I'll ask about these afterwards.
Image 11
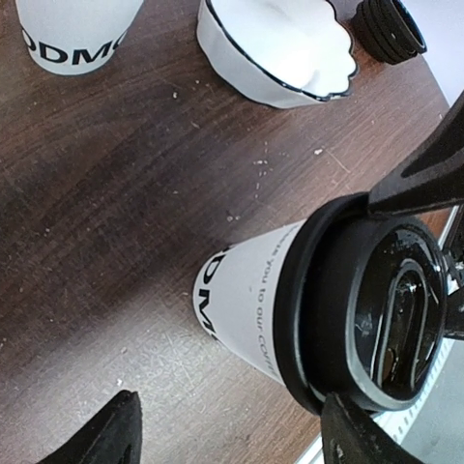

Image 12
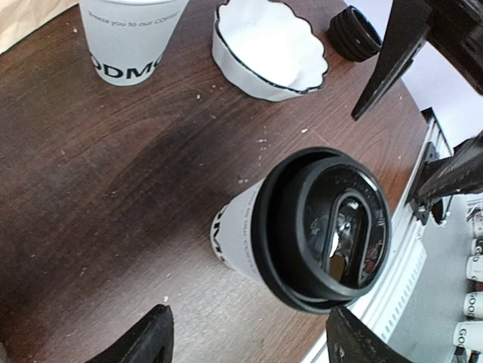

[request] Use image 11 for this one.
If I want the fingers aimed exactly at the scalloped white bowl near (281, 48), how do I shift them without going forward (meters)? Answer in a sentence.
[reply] Centering the claw on the scalloped white bowl near (281, 48) means moving it 0.042 m right and 0.136 m up.
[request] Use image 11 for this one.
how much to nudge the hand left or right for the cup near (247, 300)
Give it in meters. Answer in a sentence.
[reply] Taken left-right from the claw, the cup near (247, 300) is located 0.006 m right.
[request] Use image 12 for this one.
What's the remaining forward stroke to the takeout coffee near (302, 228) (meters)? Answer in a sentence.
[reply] Moving straight along its axis, the tool tip reaches the level of the takeout coffee near (302, 228) after 0.024 m.
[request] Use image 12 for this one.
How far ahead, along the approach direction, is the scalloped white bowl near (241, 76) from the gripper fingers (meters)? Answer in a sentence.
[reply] The scalloped white bowl near (241, 76) lies ahead of the gripper tips, along the gripper axis, by 0.182 m.
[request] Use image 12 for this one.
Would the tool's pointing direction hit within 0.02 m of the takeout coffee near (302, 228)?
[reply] no
